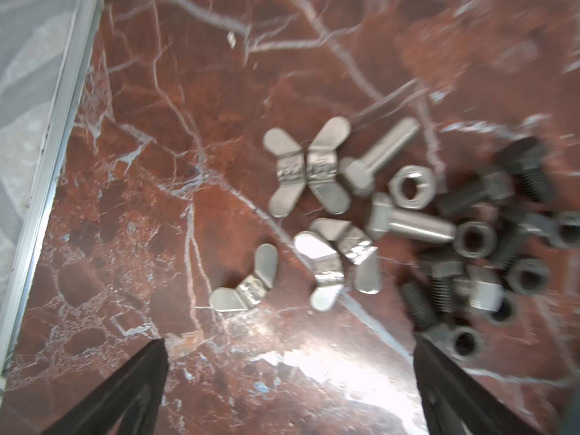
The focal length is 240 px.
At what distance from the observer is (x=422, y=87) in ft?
0.49

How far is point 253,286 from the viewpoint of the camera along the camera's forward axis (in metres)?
0.16

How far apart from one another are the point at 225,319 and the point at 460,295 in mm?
154

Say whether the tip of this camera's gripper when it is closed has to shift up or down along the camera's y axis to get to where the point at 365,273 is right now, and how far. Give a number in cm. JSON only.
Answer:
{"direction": "up", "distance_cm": 1.8}

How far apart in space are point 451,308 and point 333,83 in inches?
5.90

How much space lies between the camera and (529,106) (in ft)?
0.47

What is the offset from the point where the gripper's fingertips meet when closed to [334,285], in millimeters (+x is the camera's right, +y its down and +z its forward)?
(29, -9, 63)

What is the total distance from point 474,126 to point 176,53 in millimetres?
200

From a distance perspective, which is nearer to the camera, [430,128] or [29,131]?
[430,128]

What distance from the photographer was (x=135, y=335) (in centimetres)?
18.9

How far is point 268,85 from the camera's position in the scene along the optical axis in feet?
0.54

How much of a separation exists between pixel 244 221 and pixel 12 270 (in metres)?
0.24

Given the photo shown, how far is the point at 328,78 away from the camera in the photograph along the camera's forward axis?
15.8 cm

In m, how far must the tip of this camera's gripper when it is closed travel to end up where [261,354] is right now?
0.10

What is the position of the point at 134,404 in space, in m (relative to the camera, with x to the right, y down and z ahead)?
(-0.050, 0.057, 0.080)

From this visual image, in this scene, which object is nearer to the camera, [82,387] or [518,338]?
[518,338]

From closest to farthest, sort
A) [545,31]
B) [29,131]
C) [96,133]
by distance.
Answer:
[545,31], [96,133], [29,131]

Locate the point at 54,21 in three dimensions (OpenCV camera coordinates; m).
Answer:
(-0.208, -0.162, 0.217)

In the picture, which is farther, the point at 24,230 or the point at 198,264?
the point at 24,230

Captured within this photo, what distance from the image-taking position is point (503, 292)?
0.469 feet

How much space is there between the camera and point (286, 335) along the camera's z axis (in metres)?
0.17

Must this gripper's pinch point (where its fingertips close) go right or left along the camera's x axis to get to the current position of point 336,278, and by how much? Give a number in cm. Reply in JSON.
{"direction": "right", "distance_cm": 2.9}

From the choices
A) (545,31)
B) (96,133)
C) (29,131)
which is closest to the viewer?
(545,31)

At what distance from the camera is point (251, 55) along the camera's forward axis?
0.536ft

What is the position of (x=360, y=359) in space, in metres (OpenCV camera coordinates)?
(0.049, 0.092, 0.169)

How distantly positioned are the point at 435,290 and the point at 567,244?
0.248 feet

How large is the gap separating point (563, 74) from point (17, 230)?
451 mm
